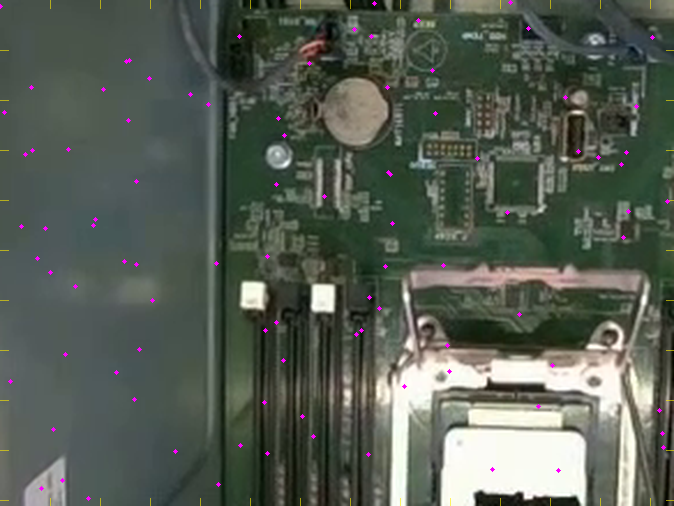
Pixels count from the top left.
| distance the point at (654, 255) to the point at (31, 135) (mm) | 183 |
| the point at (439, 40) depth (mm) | 273 |
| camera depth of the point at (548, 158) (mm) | 273 |
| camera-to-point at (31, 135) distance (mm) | 172 |
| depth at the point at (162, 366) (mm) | 253 |
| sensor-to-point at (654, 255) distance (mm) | 272 |
